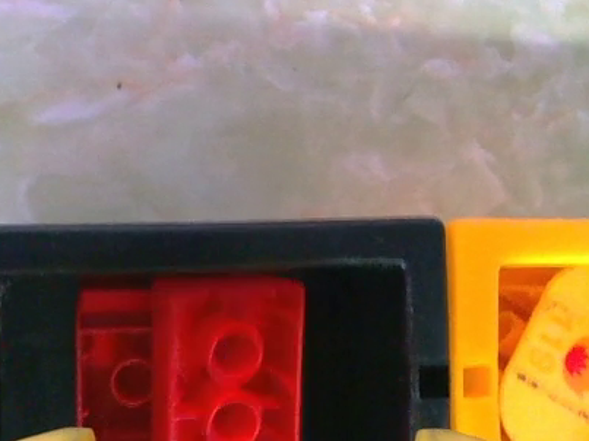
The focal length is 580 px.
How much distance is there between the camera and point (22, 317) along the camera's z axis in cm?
17.2

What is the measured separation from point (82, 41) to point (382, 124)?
0.345 ft

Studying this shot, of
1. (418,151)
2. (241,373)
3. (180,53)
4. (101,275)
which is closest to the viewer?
(101,275)

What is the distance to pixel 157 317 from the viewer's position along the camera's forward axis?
146 mm

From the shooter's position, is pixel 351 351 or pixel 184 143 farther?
pixel 184 143

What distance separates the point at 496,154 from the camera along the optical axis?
21.8 centimetres

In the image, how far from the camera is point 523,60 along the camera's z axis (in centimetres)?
22.2

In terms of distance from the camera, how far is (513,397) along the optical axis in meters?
0.176

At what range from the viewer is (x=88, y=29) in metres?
0.183

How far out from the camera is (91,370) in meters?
0.156

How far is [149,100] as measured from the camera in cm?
18.7

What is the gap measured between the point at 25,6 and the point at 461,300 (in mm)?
157

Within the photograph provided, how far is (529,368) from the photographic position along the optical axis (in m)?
0.178

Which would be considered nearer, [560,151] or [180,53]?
[180,53]

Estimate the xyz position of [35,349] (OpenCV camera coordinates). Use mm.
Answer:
(-81, 41, 172)

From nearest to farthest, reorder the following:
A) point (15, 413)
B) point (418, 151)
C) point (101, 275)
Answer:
1. point (101, 275)
2. point (15, 413)
3. point (418, 151)

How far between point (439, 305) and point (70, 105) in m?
0.129

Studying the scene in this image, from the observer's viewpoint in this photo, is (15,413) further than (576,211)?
No

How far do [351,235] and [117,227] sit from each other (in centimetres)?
4.8

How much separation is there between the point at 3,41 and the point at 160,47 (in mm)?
49

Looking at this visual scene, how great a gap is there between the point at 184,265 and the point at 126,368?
6.3cm

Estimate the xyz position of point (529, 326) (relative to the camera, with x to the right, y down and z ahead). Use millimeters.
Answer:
(71, 32, 179)

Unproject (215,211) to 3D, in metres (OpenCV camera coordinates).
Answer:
(-0.027, -0.003, 0.191)
